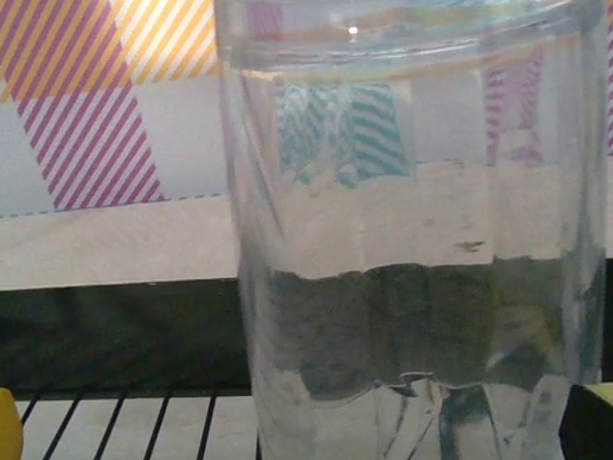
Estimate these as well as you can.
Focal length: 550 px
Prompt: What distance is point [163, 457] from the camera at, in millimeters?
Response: Approx. 207 millimeters.

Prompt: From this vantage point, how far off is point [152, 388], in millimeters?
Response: Approx. 232 millimeters.

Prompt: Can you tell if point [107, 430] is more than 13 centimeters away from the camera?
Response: Yes.

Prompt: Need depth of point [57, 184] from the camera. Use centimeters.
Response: Approx. 39.8 centimeters.

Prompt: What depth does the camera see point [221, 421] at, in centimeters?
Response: Approx. 21.7 centimeters.

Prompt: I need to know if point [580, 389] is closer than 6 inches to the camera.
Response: Yes.

